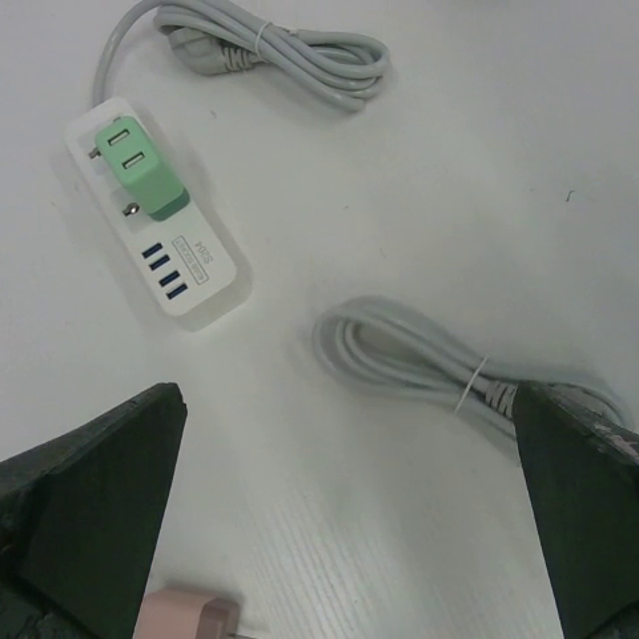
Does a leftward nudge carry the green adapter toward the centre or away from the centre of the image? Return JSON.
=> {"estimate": "away from the centre"}
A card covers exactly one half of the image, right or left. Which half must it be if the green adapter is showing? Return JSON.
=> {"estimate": "right"}
